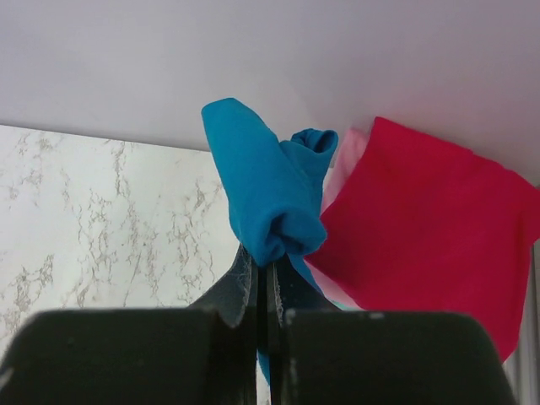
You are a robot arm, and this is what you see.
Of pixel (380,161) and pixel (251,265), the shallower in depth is pixel (251,265).
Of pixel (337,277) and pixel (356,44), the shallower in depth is pixel (356,44).
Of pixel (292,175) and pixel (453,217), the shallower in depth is pixel (292,175).
